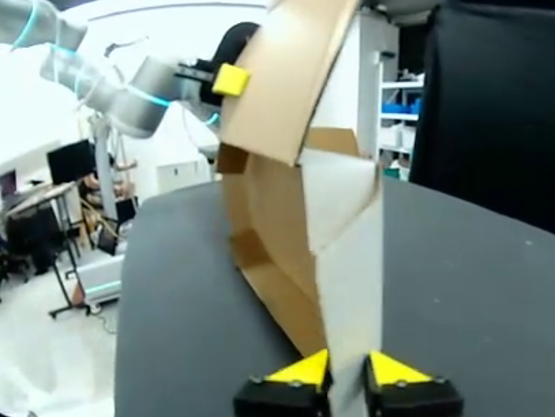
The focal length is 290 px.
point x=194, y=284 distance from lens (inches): 11.9
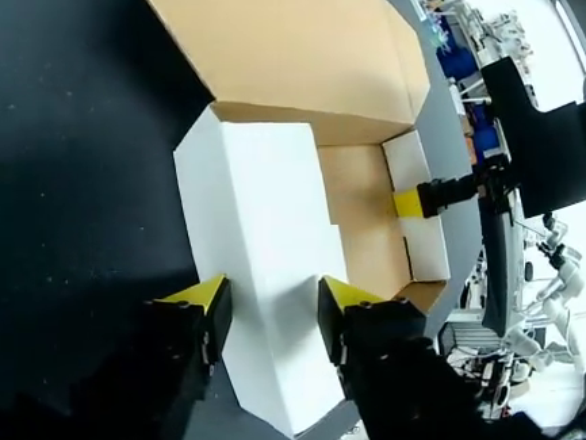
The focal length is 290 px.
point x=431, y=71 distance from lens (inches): 17.6
